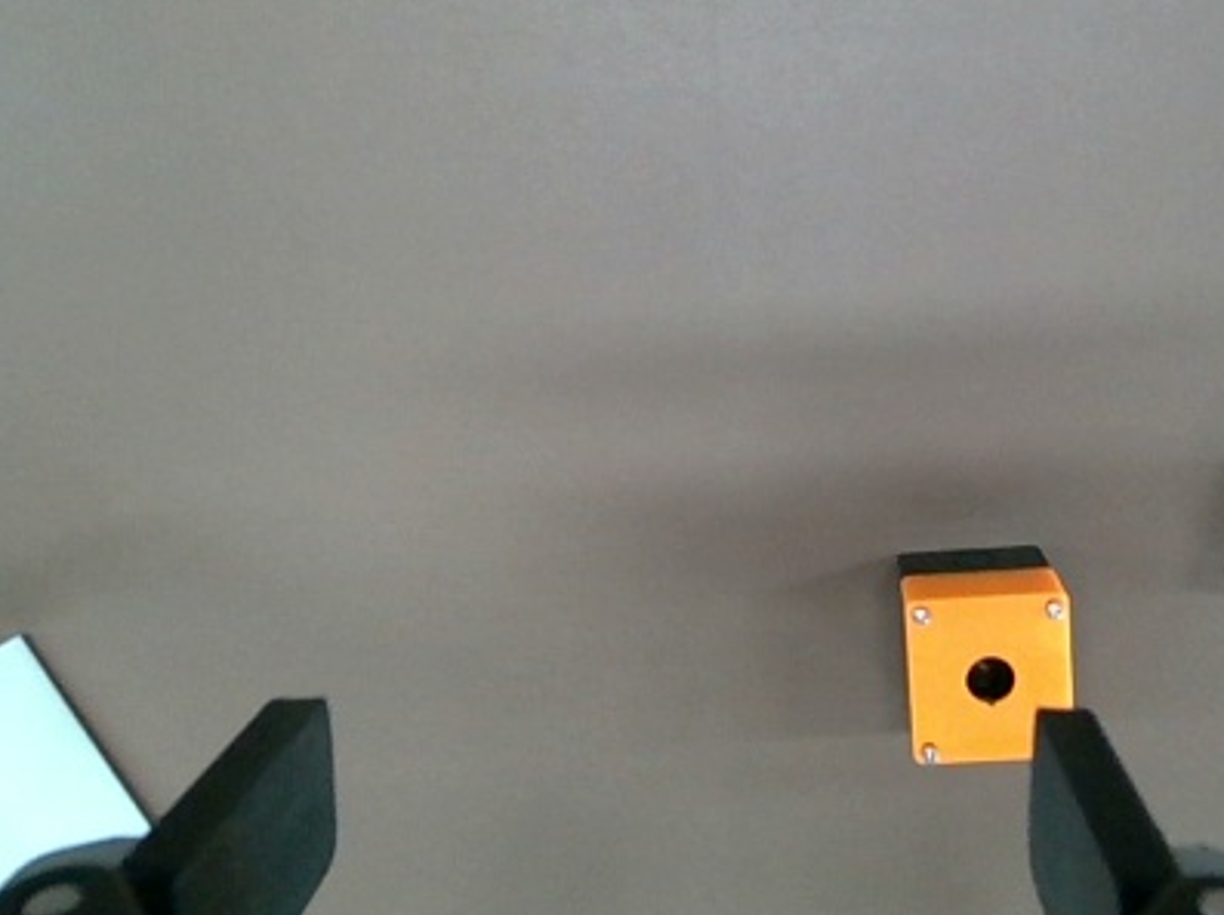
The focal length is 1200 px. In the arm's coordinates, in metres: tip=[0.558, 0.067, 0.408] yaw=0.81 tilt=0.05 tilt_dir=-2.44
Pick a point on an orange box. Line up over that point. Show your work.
Orange box: pixel (988, 614)
Where the gripper would land: (786, 333)
Gap right in the image ≈ 0.089 m
Gap up in the image ≈ -0.118 m
Image right, in the arm's axes = (cos(yaw), sin(yaw)) = (cos(0.81), sin(0.81)) = (0.689, 0.724)
Image up, in the arm's axes = (-sin(yaw), cos(yaw)) = (-0.724, 0.689)
Move = gap right * image right + gap up * image up = 0.089 * (0.689, 0.724) + (-0.118) * (-0.724, 0.689) = (0.147, -0.017) m
Goal = tip + move = (0.558, 0.067) + (0.147, -0.017) = (0.705, 0.050) m
Distance to move = sqrt(0.147^2 + (-0.017)^2) = 0.148 m
Lined up before moving (within 0.02 m)? 0.148 >= 0.02, so no
